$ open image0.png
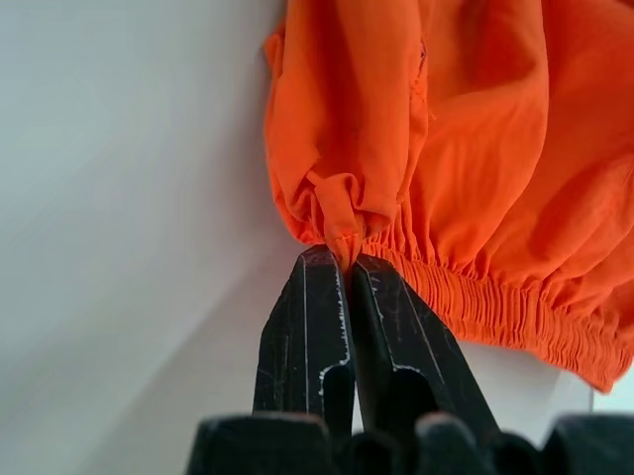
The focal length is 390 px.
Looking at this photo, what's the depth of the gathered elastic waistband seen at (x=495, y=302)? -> I'd say 136 mm.
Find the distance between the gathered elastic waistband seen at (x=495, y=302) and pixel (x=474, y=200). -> Best guess: 39 mm.
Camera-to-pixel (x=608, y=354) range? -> I'd say 161 mm.
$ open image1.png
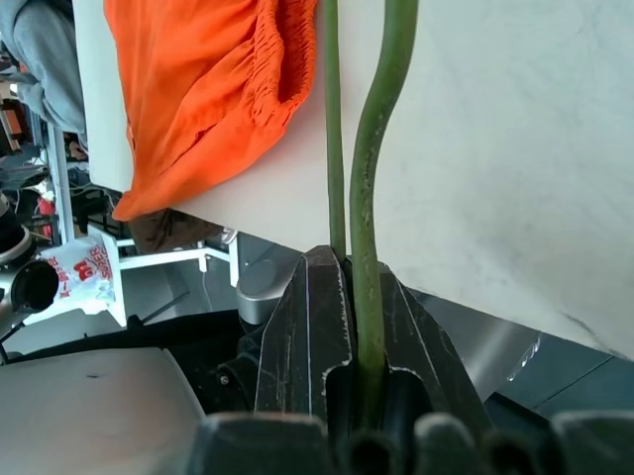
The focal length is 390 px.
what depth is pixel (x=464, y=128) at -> 124 mm, roughly.
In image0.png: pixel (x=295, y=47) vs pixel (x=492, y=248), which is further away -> Pixel (x=492, y=248) is further.
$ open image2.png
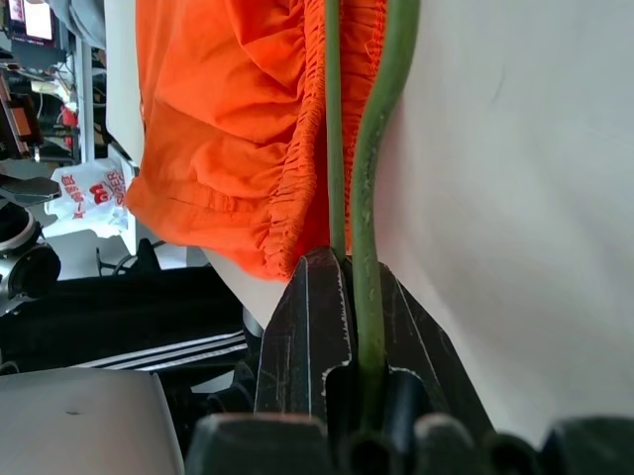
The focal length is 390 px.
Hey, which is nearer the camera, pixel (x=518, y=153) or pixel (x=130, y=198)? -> Pixel (x=518, y=153) is nearer.
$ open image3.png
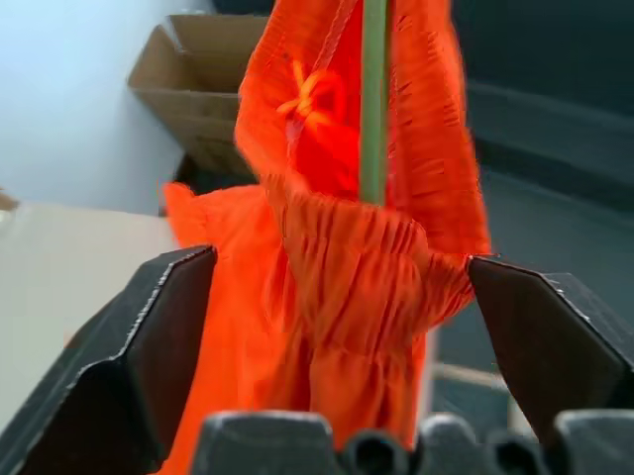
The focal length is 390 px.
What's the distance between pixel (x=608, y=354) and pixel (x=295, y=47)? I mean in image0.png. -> 172 mm
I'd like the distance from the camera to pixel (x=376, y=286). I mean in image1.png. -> Roughly 67 mm from the viewpoint.
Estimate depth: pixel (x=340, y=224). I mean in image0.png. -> Somewhere near 89 mm.
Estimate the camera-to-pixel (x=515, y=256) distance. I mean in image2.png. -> Depth: 92 mm.
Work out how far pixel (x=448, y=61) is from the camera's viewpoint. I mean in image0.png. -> The camera is 138 mm from pixel (x=448, y=61).
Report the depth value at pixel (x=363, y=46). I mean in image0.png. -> Its depth is about 98 mm.
